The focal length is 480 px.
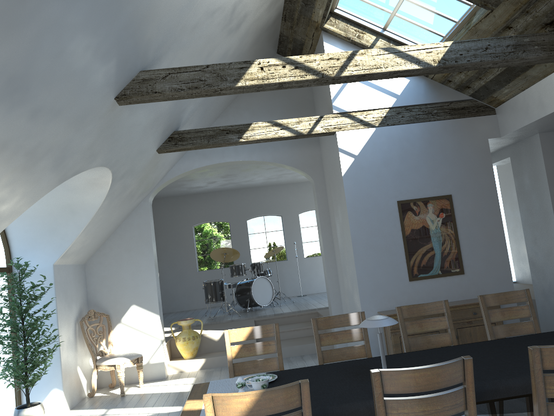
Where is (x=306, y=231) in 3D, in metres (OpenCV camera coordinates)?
(0.78, 0.62, 12.73)

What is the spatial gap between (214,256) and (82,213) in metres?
4.34

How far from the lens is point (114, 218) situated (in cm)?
676

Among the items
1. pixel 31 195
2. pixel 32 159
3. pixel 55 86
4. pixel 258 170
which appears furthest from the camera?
pixel 258 170

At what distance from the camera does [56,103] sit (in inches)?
138

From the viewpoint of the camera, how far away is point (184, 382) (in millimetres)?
6660

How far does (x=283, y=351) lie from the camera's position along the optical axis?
24.5ft

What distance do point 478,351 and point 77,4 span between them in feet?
11.3

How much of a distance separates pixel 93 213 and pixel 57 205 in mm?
429

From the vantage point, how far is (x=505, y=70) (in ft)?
18.3

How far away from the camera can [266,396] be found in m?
2.06

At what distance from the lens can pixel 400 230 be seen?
20.4 ft

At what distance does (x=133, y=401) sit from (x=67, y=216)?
8.01 ft

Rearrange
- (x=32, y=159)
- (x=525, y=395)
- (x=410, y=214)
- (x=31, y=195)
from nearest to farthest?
(x=525, y=395)
(x=32, y=159)
(x=31, y=195)
(x=410, y=214)

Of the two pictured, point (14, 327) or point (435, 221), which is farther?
point (435, 221)

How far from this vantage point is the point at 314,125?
6323 millimetres

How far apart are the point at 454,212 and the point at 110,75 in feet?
14.9

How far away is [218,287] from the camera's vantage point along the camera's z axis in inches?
396

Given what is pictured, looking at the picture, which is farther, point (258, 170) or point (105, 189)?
point (258, 170)

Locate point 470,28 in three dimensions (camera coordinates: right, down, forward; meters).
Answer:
(2.08, -1.92, 5.15)

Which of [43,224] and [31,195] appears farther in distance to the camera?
[43,224]

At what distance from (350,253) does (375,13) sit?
3.09m

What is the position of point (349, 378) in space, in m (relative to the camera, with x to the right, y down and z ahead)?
(0.46, 1.07, 3.02)
